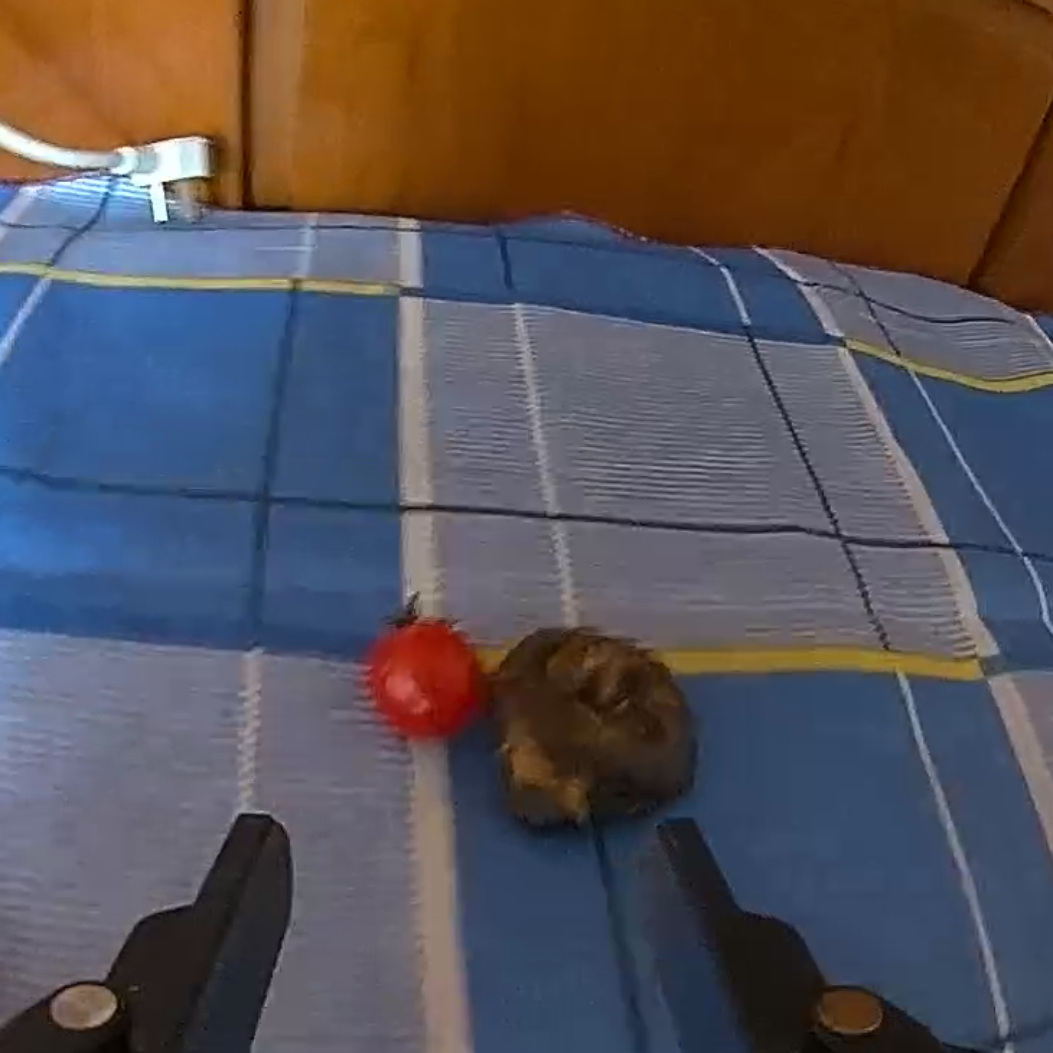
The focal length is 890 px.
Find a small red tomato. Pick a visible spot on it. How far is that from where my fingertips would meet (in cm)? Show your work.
Where the fingertips would meet: pixel (459, 836), depth ~ 13.1 cm
Small red tomato: pixel (424, 677), depth ~ 18.6 cm
Ahead = object depth - fingertip depth = 18.6 - 13.1 = 5.5 cm
Right of the fingertips ~ -0.7 cm
Down from the fingertips ~ -2.0 cm
Straight-line distance = sqrt(ahead**2 + right**2 + down**2) = sqrt(5.5**2 + (-0.7)**2 + (-2.0)**2) = 5.9 cm
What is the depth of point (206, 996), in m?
0.086
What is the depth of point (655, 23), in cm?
30.9
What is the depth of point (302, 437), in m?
0.253
